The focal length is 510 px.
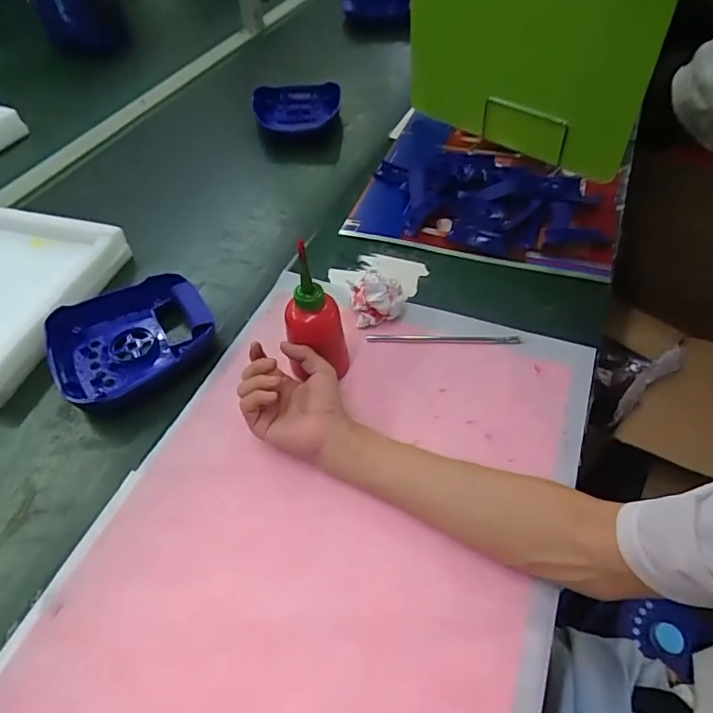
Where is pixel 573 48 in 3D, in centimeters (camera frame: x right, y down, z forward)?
(27.5, -39.1, 64.6)

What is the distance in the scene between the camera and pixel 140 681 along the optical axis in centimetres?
39.9

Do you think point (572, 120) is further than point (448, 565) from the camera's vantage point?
Yes

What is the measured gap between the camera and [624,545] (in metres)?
0.353

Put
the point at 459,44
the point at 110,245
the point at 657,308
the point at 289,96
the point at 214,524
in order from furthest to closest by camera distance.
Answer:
the point at 657,308 → the point at 289,96 → the point at 110,245 → the point at 459,44 → the point at 214,524

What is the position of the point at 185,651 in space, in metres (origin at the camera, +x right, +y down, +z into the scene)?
(-0.139, 0.240, 0.413)

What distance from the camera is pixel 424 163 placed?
2.782ft

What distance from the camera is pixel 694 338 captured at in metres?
1.122

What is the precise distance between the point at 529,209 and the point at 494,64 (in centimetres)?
20.1

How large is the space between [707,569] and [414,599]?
0.735 ft

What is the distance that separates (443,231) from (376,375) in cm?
28.3

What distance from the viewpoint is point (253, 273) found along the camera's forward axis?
732 mm

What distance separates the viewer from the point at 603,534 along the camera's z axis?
375 millimetres

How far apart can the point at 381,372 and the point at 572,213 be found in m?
0.397

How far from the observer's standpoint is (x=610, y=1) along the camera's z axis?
23.28 inches

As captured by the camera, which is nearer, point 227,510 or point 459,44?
point 227,510

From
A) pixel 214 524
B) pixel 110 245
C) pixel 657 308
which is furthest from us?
pixel 657 308

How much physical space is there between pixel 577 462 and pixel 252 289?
46.1 cm

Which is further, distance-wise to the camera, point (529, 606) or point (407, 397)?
point (407, 397)

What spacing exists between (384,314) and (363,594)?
12.25 inches

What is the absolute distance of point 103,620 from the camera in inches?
16.68

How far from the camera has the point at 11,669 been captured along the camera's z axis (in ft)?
1.314

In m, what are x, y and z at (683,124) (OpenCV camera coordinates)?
(0.929, -0.659, 1.450)
